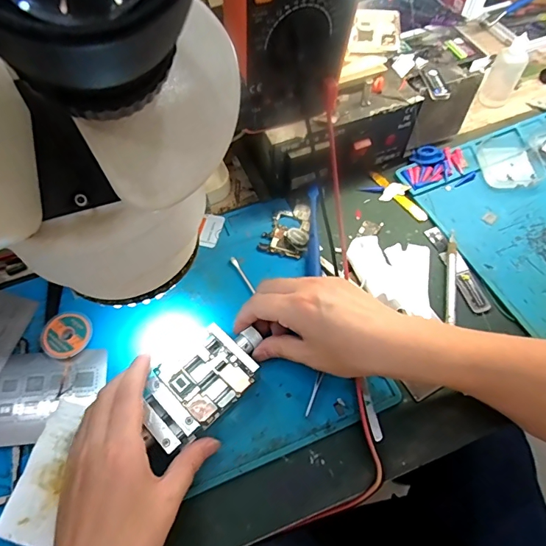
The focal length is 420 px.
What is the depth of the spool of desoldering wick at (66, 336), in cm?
38.9
